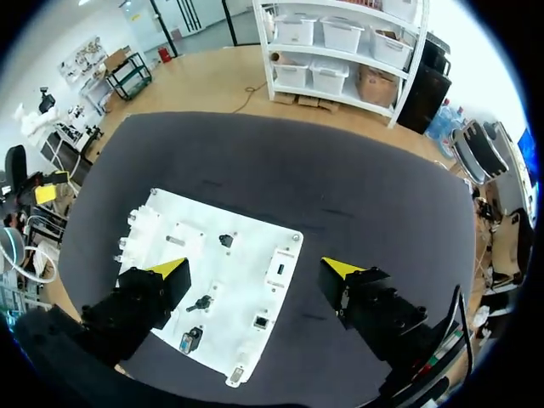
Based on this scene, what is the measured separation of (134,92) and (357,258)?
10.784 ft

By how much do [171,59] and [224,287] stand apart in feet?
13.088

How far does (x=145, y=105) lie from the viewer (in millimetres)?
1759

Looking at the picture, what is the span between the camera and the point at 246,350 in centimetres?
18.6

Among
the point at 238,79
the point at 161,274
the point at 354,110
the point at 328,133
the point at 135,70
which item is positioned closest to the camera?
the point at 161,274

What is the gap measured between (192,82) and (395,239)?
7.865 feet

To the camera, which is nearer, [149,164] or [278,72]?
[149,164]

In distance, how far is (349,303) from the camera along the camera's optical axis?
6.7cm

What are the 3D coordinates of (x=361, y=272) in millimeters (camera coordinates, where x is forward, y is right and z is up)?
(79, 52, -39)

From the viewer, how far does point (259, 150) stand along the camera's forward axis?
32.7 centimetres

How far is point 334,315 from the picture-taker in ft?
0.658

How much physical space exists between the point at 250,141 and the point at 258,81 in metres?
1.596

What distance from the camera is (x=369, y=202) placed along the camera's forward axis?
0.259m

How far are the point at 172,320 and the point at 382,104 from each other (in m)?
1.643

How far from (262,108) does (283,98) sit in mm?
202

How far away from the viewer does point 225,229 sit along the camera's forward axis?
265 mm

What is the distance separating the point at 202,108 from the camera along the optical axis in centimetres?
147.8

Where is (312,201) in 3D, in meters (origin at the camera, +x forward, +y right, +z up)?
(0.274, 0.079, -0.004)

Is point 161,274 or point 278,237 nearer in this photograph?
point 161,274

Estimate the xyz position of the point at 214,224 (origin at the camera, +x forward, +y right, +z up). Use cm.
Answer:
(27.0, -7.3, -4.1)

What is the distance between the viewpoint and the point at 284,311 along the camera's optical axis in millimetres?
214

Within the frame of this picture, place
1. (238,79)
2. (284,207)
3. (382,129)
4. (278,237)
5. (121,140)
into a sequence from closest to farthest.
(278,237)
(284,207)
(121,140)
(382,129)
(238,79)

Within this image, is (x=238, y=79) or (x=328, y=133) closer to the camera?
(x=328, y=133)
